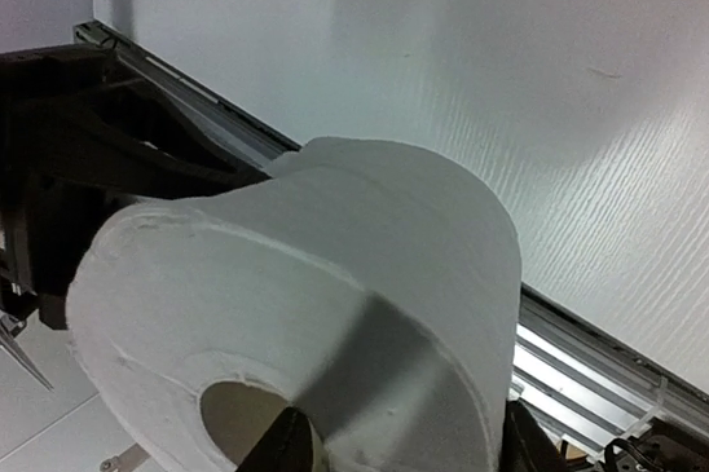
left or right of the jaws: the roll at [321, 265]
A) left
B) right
A
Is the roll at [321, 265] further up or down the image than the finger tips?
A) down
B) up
B
